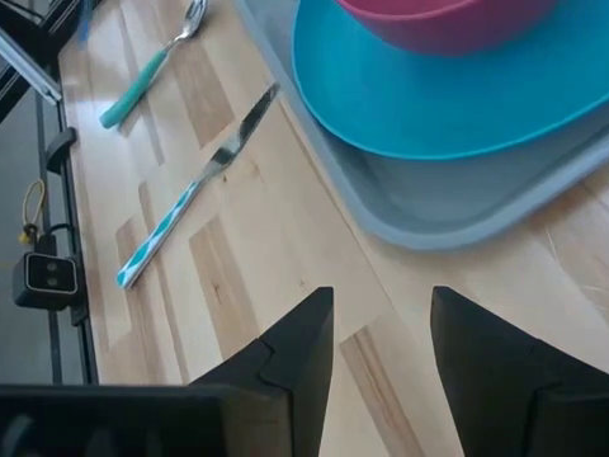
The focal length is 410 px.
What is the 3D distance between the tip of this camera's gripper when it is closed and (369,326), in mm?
151

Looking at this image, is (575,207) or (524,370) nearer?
(524,370)

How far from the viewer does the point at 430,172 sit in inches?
10.01

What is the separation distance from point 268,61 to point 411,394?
0.28 metres

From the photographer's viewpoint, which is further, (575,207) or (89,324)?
(89,324)

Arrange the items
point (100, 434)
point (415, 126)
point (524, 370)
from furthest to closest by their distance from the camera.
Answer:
1. point (415, 126)
2. point (524, 370)
3. point (100, 434)

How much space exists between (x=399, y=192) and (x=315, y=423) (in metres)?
0.20

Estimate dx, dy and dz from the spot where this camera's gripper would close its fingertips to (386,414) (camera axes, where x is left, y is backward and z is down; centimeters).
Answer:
(-2.7, -12.3, 8.7)

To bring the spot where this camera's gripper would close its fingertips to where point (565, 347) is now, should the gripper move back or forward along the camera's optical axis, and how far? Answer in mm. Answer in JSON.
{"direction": "forward", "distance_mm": 82}

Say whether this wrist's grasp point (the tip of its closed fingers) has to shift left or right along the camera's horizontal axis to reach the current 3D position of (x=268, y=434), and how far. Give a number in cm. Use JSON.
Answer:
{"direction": "left", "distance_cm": 2.5}

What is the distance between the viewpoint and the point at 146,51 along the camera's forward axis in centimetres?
51.8

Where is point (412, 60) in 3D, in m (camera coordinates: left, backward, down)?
(-0.076, -0.280, -0.117)

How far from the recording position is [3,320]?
2.45 m

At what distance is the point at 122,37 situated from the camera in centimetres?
56.6

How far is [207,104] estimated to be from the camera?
412 mm

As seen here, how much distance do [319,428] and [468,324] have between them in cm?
3.7

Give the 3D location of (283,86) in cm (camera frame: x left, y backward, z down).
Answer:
(1.6, -32.9, -11.2)

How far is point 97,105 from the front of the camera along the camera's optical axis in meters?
0.55

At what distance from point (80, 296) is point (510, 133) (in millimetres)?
421

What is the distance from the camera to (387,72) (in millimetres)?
287

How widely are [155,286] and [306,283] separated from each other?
0.16 meters

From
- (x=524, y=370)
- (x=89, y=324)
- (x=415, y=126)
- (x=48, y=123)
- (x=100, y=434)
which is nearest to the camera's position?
(x=100, y=434)

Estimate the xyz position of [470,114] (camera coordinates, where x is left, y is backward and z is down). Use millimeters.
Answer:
(-102, -244, -70)

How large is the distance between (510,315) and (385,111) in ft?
0.50

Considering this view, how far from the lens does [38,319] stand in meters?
2.24

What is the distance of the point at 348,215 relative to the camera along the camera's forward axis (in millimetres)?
283

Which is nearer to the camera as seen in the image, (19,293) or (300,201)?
(300,201)
